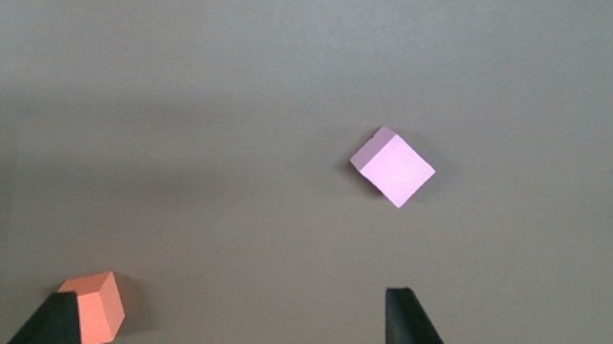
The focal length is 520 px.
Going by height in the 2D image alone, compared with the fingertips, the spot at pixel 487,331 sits lower.
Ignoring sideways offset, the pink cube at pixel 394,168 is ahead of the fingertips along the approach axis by 402mm.
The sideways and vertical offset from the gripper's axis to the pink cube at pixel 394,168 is 154mm right and 55mm down.
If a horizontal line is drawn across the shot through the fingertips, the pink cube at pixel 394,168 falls above it.
